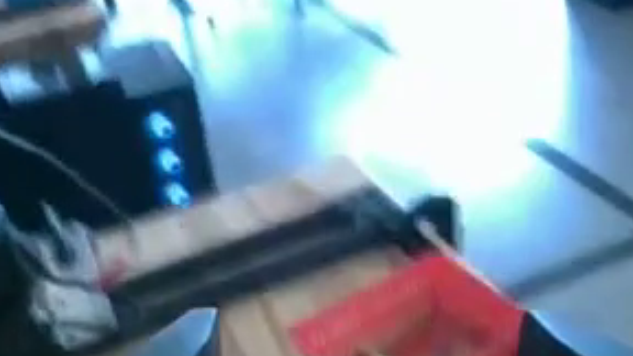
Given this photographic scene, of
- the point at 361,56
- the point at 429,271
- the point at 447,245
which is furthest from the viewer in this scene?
the point at 361,56

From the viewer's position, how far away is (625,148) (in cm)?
238.7

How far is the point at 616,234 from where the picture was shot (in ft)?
6.600

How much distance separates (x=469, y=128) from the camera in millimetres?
2642

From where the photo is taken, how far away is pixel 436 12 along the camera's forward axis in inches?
145.43

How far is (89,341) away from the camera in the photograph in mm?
635

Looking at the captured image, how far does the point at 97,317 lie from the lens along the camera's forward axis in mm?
660

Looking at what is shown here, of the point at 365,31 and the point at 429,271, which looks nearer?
the point at 429,271

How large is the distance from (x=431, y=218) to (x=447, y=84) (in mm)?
2342

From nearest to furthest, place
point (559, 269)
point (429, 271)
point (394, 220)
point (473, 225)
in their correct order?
1. point (429, 271)
2. point (394, 220)
3. point (559, 269)
4. point (473, 225)

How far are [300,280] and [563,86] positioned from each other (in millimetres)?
2394

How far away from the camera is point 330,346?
0.559 metres

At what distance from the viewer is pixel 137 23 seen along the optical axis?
3.702m

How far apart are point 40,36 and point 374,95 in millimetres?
2093

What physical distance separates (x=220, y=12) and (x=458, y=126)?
1768 millimetres

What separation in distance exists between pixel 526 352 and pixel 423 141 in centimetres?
252.6

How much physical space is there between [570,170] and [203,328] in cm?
238.3

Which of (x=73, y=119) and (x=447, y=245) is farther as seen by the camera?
(x=73, y=119)

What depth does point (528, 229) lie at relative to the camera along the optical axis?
81.78 inches

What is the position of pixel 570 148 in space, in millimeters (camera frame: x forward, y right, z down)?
(2431, 857, -98)

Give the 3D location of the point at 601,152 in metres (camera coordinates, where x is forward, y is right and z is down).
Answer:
(2.378, 0.942, -0.082)

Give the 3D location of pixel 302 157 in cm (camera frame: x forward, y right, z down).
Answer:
(261.6, -4.9, -7.2)

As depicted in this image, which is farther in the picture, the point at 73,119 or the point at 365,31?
the point at 365,31
